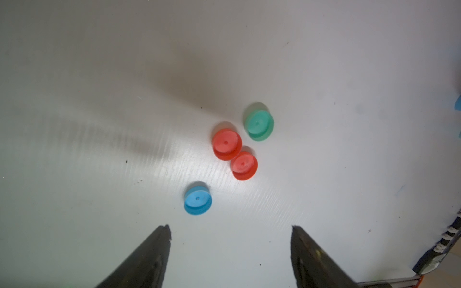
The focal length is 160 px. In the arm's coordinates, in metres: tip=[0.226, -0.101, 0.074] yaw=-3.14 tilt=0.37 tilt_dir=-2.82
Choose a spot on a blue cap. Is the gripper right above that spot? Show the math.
Blue cap: at (197, 201)
Spot straight below the gripper: (205, 177)
Gap right in the image ≈ -0.010 m
Gap up in the image ≈ -0.022 m
Image right, in the arm's axes = (cos(yaw), sin(yaw)) = (cos(-3.14), sin(-3.14)) = (-1.000, -0.002)
Image up, in the arm's axes = (-sin(yaw), cos(yaw)) = (0.002, -1.000)
Move = gap right * image right + gap up * image up = -0.010 * (-1.000, -0.002) + (-0.022) * (0.002, -1.000) = (0.010, 0.022) m
New position = tip + move = (0.226, -0.101) + (0.010, 0.022) = (0.236, -0.079) m
Distance to move = sqrt(0.010^2 + 0.022^2) = 0.024 m
Lined up (within 0.02 m)? 0.024 >= 0.02, so no
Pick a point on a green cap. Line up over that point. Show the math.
Green cap: at (259, 124)
Spot straight below the gripper: (205, 177)
Gap right in the image ≈ 0.050 m
Gap up in the image ≈ 0.045 m
Image right, in the arm's axes = (cos(yaw), sin(yaw)) = (cos(-3.14), sin(-3.14)) = (-1.000, -0.002)
Image up, in the arm's axes = (-sin(yaw), cos(yaw)) = (0.002, -1.000)
Move = gap right * image right + gap up * image up = 0.050 * (-1.000, -0.002) + 0.045 * (0.002, -1.000) = (-0.050, -0.045) m
New position = tip + move = (0.226, -0.101) + (-0.050, -0.045) = (0.176, -0.146) m
Distance to move = sqrt((-0.050)^2 + (-0.045)^2) = 0.067 m
Lined up to begin with (within 0.02 m)? 0.067 >= 0.02, so no
